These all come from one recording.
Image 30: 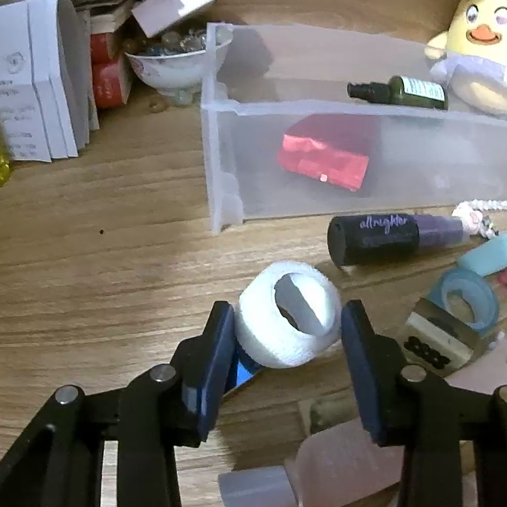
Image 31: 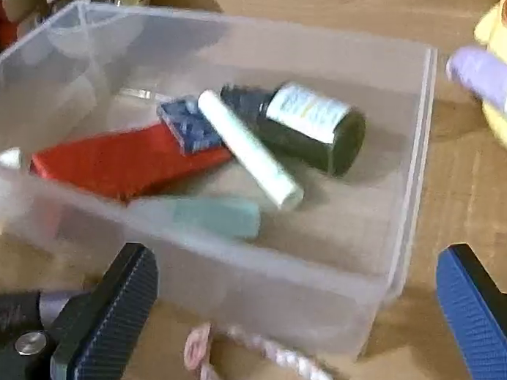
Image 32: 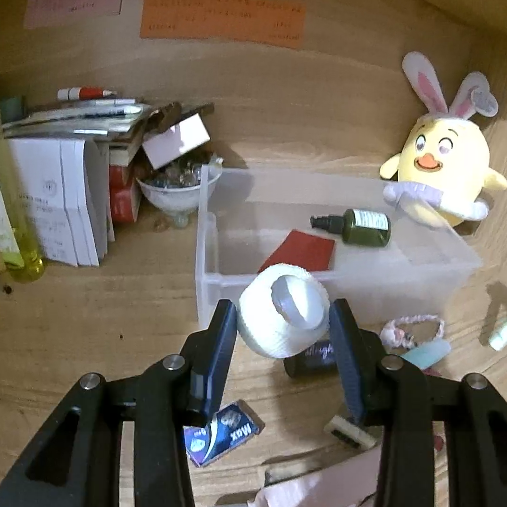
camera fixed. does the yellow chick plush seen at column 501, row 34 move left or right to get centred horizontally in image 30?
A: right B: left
B
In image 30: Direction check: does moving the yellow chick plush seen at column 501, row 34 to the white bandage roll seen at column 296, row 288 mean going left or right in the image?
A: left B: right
A
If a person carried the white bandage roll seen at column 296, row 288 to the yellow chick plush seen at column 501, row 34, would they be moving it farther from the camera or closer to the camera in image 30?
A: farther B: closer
A
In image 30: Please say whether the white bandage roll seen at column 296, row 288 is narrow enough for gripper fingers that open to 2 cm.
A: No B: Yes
A
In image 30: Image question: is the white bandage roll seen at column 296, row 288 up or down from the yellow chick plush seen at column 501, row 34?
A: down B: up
A
